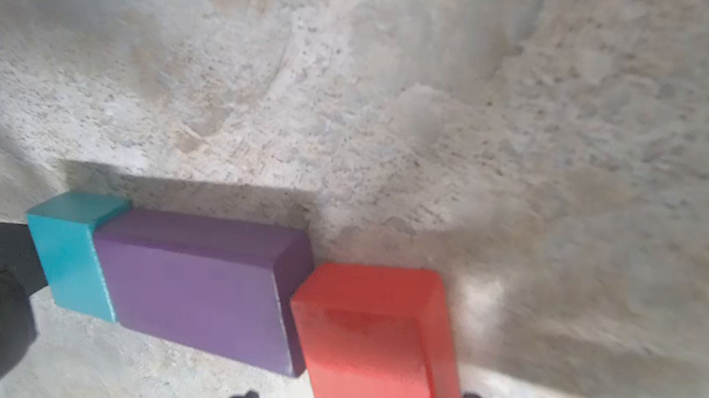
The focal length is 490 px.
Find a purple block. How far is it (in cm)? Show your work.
Location: (206, 279)
Edges: (193, 346), (209, 218)
Size in the image = √((209 − 193)² + (346 − 218)²) = 129 px
Physical size ≈ 3.1 cm
Depth = focal length × physical size ÷ size in the image = 490 × 3.1 ÷ 129 = 11.8 cm
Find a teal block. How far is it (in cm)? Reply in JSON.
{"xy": [66, 218], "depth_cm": 13.5}
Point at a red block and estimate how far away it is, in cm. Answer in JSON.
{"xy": [370, 312], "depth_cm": 9.4}
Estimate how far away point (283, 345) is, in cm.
10.9
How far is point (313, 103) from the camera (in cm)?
10.5
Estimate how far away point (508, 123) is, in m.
0.089
